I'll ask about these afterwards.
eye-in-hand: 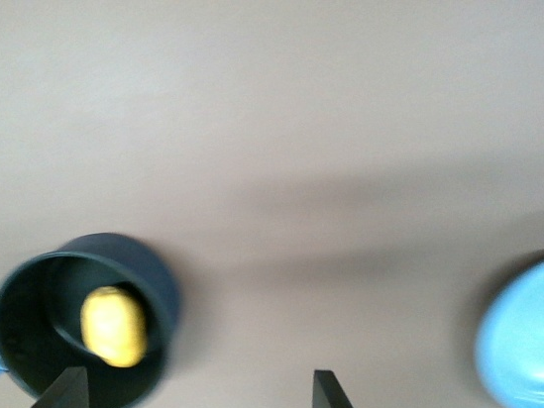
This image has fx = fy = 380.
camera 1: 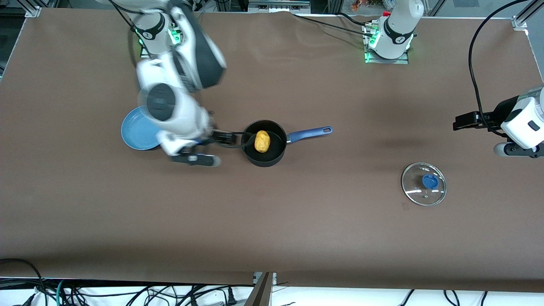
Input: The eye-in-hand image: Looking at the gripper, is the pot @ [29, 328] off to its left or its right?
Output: left
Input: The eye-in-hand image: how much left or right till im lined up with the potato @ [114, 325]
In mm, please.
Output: left by 101 mm
